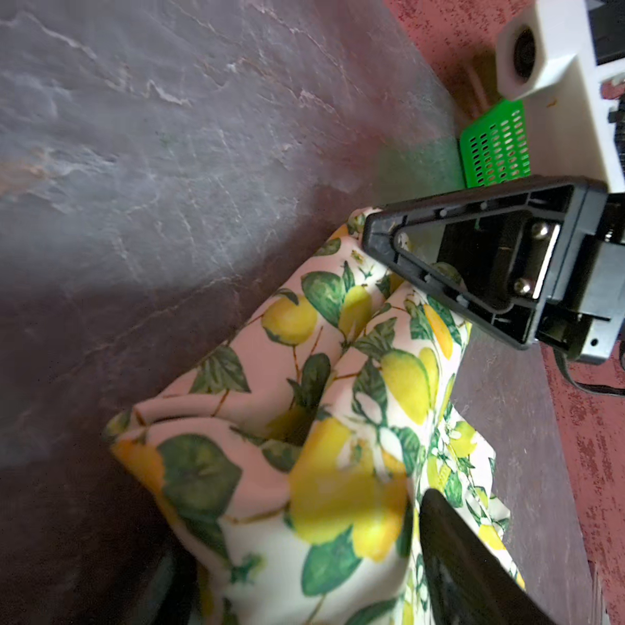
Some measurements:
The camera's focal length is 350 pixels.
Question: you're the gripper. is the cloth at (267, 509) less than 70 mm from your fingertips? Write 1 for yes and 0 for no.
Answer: 1

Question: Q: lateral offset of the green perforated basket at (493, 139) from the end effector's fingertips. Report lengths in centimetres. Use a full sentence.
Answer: The sideways correction needed to align the end effector with the green perforated basket at (493, 139) is 21.5 cm right.

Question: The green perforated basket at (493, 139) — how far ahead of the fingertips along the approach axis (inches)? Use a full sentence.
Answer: Counting only the direction the gripper points, the green perforated basket at (493, 139) is ahead of the jaw tips by 14.9 in.

